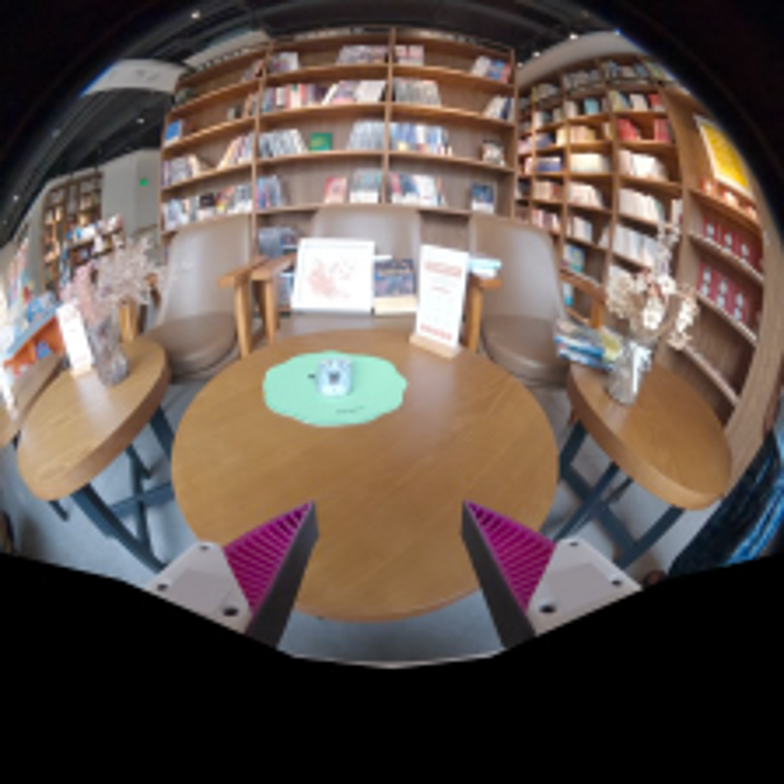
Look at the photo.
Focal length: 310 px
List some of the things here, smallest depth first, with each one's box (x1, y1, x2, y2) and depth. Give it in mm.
- round wooden side table: [172, 329, 556, 623]; 346 mm
- glass vase: [606, 336, 654, 406]; 490 mm
- green placemat: [262, 350, 406, 427]; 502 mm
- white sign stand: [410, 245, 469, 357]; 561 mm
- brown leather chair: [147, 214, 252, 382]; 1037 mm
- framed picture: [290, 238, 374, 312]; 1075 mm
- brown leather chair: [469, 214, 567, 385]; 1075 mm
- book: [374, 256, 416, 315]; 1087 mm
- brown leather chair: [280, 203, 420, 336]; 1119 mm
- book: [308, 133, 332, 150]; 1533 mm
- book: [480, 140, 504, 164]; 1539 mm
- book: [350, 168, 382, 203]; 1686 mm
- book: [469, 182, 497, 214]; 1804 mm
- book: [322, 175, 346, 203]; 1824 mm

